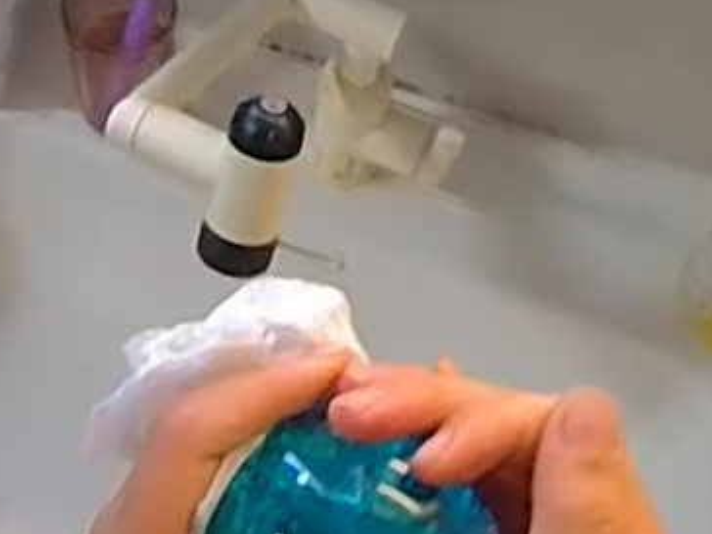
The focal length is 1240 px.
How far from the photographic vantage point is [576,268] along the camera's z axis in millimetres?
876

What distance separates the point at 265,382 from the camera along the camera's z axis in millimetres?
301

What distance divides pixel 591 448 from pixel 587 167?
1.918 ft

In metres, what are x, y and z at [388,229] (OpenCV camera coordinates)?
(0.018, -0.024, 0.821)

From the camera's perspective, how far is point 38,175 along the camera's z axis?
0.796m

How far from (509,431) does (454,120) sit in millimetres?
558

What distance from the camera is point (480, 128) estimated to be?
838 millimetres

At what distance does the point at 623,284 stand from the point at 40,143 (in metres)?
0.395

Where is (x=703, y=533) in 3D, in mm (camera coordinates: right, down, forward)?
(188, 148, 770)

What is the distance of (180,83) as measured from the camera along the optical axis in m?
0.605

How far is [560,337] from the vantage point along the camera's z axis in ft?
2.693

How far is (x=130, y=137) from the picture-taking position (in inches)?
21.78

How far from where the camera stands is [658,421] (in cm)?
79.8

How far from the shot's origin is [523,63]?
82.7 centimetres

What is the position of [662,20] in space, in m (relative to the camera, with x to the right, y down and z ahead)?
(0.186, -0.156, 0.830)
